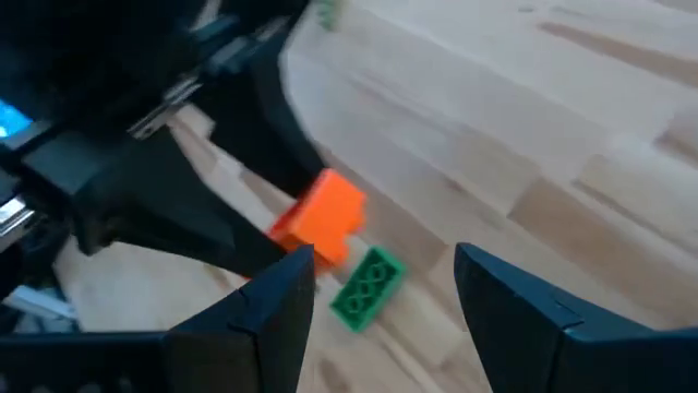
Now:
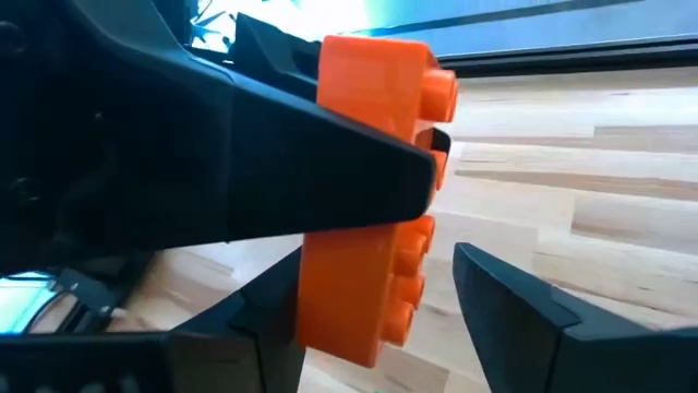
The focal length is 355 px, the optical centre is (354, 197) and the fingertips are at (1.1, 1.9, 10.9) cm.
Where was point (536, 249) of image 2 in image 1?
[600, 151]
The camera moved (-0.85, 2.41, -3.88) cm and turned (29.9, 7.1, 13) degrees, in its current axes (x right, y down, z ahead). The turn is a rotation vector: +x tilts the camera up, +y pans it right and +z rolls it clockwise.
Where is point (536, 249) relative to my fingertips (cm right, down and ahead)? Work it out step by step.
Same point in image 1: (600, 151)
Lens distortion: small
With the camera's turn undone = (600, 151) rotated by (-29.9, -7.1, -13) degrees = (551, 289)
Shift in y = 289 - 249 = 40 px
Pixels from centre = 289 - 197 = 92 px
Depth = (focal length * move down - pixels from centre * move ahead) / shift = (355 * 2.41 - 92 * (-3.88)) / 40 = (855.55 - (-356.96)) / 40 = 1212.51 / 40 = 30.3 cm
Right of the camera = (x - centre x) * depth / focal length = (536 - 354) * 30.3 / 355 = 15.5 cm
Down from the camera = (y - centre y) * depth / focal length = (249 - 197) * 30.3 / 355 = 4.4 cm
From the fingertips = (right, down, depth) - fingertips = (15.5, 4.4, 30.3) - (1.1, 1.9, 10.9) = (14.4, 2.5, 19.4) cm
Would closing now pinch that exact spot? no
